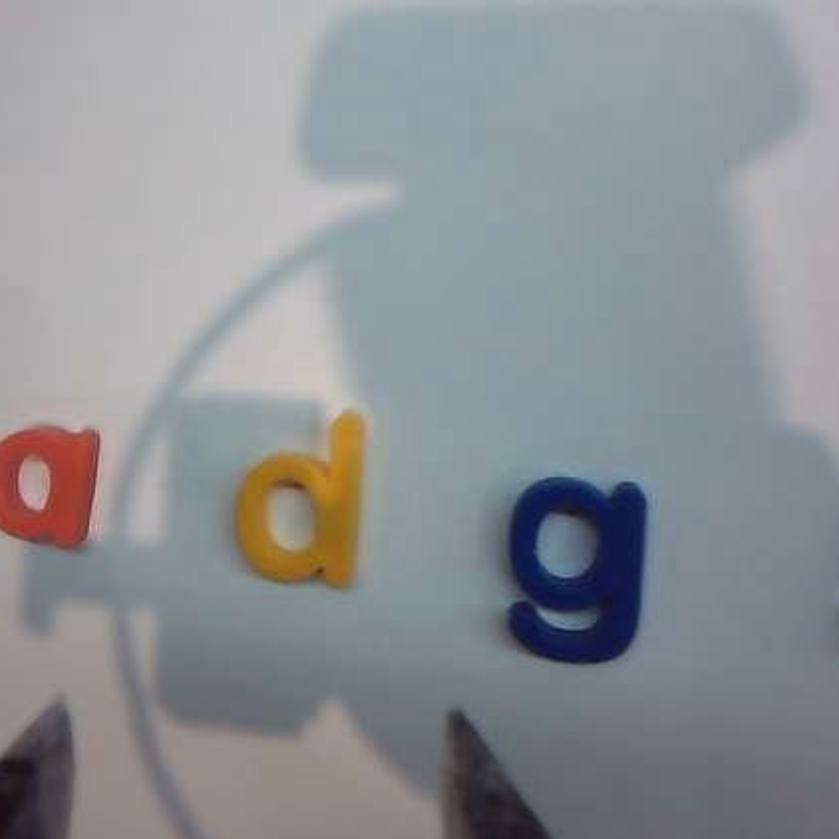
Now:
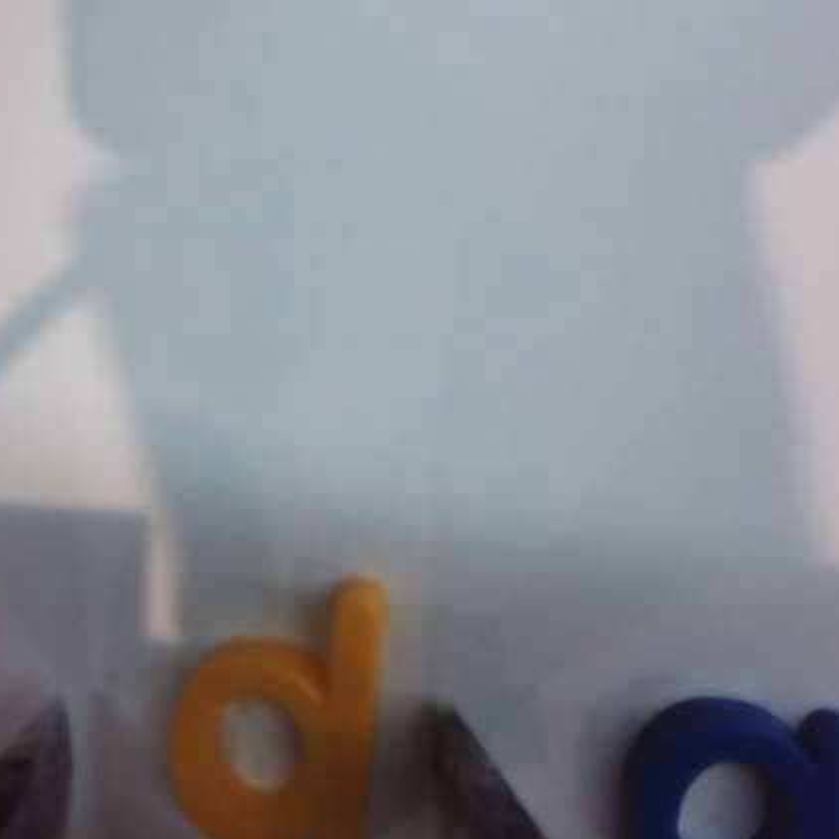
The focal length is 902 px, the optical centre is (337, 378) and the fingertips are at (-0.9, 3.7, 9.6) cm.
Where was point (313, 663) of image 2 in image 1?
[322, 464]
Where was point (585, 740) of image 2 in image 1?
[483, 508]
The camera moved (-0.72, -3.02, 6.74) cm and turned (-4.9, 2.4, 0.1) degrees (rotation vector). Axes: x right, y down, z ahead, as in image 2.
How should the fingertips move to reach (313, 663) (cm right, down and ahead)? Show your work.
Match in image 1: (322, 464)
Lens distortion: small
Without the rotation = (322, 464) rotated by (4.9, -2.4, -0.1) degrees = (284, 387)
Shift in y = 387 - 663 = -276 px
Pixels from centre = 387 - 378 = 9 px
Depth = (focal length * move down - pixels from centre * move ahead) / shift = (902 * (-3.02) - 9 * 6.74) / (-276) = (-2724.04 - 60.66) / (-276) = -2784.7 / (-276) = 10.1 cm
Right of the camera = (x - centre x) * depth / focal length = (313 - 337) * 10.1 / 902 = -0.3 cm
Down from the camera = (y - centre y) * depth / focal length = (663 - 378) * 10.1 / 902 = 3.2 cm
From the fingertips = (right, down, depth) - fingertips = (-0.3, 3.2, 10.1) - (-0.9, 3.7, 9.6) = (0.6, -0.5, 0.5) cm
Would closing now pinch that exact spot? maybe
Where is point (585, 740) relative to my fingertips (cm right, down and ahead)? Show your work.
Match in image 1: (483, 508)
Lens distortion: small
Without the rotation = (483, 508) rotated by (4.9, -2.4, -0.1) degrees = (444, 429)
Shift in y = 429 - 740 = -311 px
Pixels from centre = 429 - 378 = 51 px
Depth = (focal length * move down - pixels from centre * move ahead) / shift = (902 * (-3.02) - 51 * 6.74) / (-311) = (-2724.04 - 343.74) / (-311) = -3067.78 / (-311) = 9.9 cm
Right of the camera = (x - centre x) * depth / focal length = (585 - 337) * 9.9 / 902 = 2.7 cm
Down from the camera = (y - centre y) * depth / focal length = (740 - 378) * 9.9 / 902 = 4.0 cm
From the fingertips = (right, down, depth) - fingertips = (2.7, 4.0, 9.9) - (-0.9, 3.7, 9.6) = (3.6, 0.3, 0.3) cm
Would closing now pinch that exact spot? maybe
